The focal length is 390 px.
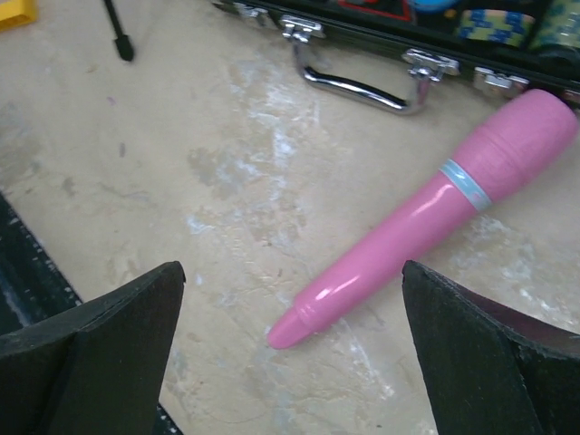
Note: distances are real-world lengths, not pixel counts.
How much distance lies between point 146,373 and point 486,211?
0.742 feet

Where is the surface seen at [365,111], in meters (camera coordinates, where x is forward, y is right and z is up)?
(0.290, 0.056, 0.078)

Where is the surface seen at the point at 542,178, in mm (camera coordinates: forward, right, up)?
(244, 159, 24)

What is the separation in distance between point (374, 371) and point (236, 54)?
0.275 meters

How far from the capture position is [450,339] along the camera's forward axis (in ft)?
0.337

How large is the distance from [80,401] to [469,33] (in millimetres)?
252

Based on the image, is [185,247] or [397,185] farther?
[185,247]

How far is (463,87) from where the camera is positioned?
0.870 feet

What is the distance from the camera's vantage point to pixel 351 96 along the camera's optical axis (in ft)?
0.950

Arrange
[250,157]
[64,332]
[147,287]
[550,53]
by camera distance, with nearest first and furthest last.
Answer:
[64,332], [147,287], [550,53], [250,157]

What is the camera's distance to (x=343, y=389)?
282mm

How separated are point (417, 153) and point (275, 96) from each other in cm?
12.2

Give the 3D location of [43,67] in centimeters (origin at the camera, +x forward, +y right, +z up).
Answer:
(43.1, -27.0, 16.4)

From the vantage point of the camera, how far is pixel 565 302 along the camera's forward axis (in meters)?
0.234

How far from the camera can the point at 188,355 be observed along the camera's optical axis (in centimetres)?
33.4

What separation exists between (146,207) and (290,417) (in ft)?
0.716

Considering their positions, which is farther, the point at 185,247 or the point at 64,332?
the point at 185,247

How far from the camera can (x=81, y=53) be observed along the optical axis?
409mm

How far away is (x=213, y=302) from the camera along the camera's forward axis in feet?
1.076

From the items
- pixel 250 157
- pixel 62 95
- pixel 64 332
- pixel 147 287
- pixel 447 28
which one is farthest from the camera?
pixel 62 95

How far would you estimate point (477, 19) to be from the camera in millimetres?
225

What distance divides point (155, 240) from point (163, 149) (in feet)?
0.270
